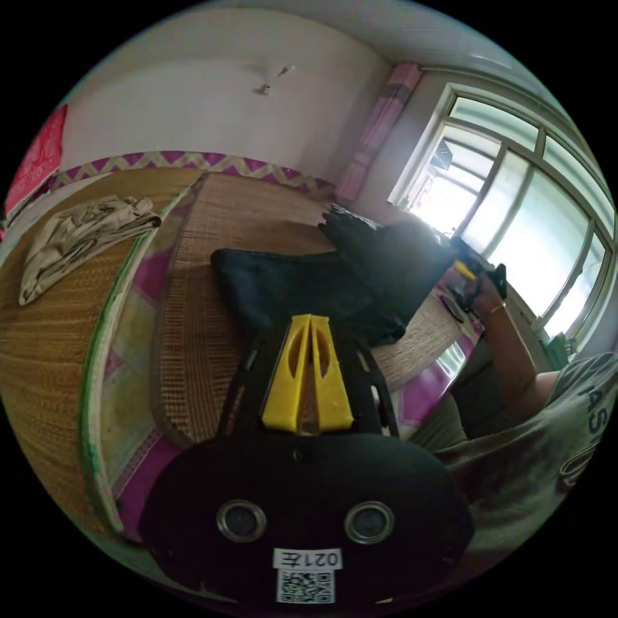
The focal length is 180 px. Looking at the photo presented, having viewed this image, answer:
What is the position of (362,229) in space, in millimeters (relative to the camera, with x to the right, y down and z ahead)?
(215, -369, 727)

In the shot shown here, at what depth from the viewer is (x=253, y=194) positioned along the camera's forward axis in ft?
3.482

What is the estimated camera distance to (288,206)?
1.088 m

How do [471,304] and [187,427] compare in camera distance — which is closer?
[187,427]

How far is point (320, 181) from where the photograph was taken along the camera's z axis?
205.5 cm

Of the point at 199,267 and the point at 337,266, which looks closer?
the point at 199,267

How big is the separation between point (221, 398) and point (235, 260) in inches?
12.60

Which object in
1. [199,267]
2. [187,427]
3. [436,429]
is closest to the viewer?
[187,427]

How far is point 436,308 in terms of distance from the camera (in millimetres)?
789

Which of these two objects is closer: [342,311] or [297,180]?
[342,311]

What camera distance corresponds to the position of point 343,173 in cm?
202.9

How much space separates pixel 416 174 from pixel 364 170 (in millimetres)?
649

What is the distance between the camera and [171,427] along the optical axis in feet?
0.511

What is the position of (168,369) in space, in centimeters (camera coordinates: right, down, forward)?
(-21.2, 8.1, 20.8)

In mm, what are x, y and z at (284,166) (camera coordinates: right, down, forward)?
(-344, -1774, 1748)

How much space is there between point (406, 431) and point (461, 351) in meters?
0.549

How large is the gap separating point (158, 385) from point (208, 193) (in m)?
1.068

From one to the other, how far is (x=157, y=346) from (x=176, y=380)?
0.242 feet

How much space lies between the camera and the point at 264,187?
54.67 inches

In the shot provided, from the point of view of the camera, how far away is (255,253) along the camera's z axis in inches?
18.19

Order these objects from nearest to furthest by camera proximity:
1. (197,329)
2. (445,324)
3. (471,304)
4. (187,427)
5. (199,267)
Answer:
(187,427) → (197,329) → (199,267) → (445,324) → (471,304)

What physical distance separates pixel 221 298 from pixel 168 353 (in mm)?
156

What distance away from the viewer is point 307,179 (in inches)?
77.66
